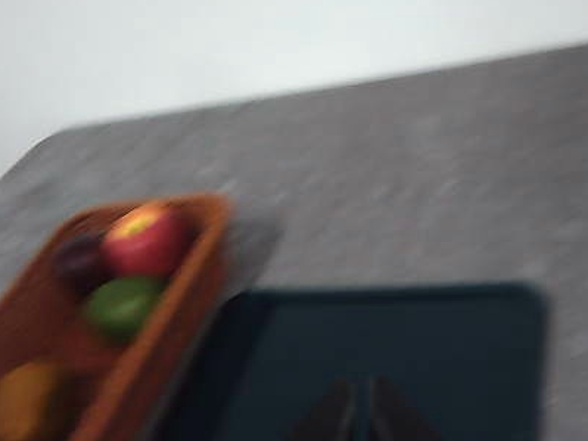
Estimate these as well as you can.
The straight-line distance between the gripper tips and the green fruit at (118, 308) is 43.6 centimetres.
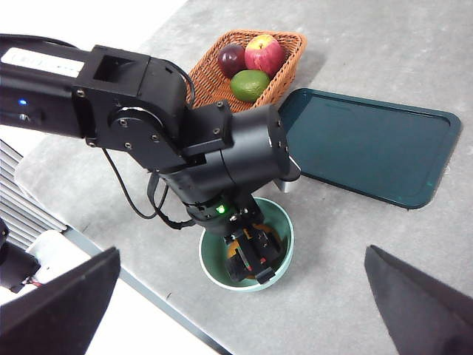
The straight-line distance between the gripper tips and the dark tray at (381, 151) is 40.2 centimetres.
